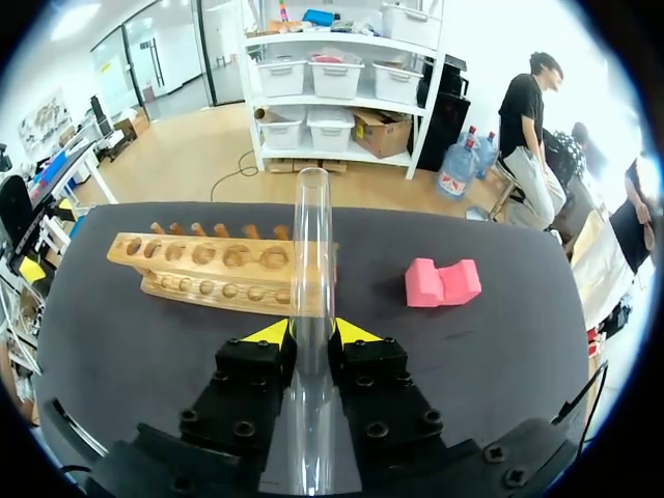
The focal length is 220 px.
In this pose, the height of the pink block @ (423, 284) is 39mm.
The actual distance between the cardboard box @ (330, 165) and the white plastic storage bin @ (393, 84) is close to 749mm.
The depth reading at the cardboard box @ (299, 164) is 1567mm.
